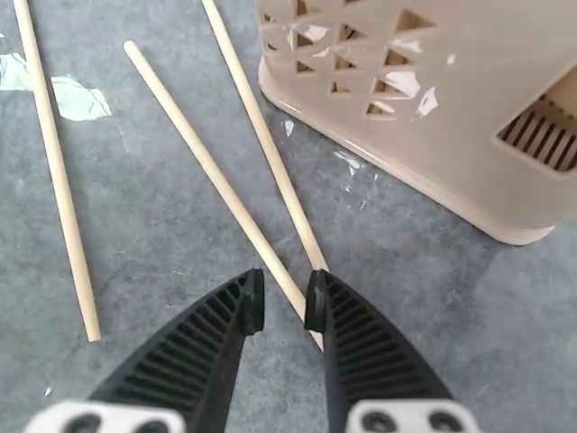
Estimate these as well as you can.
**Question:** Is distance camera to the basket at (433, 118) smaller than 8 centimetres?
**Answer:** No.

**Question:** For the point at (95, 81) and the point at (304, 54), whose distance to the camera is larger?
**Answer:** The point at (95, 81).

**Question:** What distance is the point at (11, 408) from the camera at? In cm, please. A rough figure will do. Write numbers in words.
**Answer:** Sixteen centimetres.

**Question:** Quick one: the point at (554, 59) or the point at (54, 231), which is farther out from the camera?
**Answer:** The point at (54, 231).

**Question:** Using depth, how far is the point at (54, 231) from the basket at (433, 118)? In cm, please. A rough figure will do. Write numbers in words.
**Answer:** Fifteen centimetres.

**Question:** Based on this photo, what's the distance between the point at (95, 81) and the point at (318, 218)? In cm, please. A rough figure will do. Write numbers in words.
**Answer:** Twelve centimetres.

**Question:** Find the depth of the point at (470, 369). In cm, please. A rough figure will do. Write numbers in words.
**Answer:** Sixteen centimetres.

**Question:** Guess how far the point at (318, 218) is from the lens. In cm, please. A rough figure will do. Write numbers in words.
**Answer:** Seventeen centimetres.

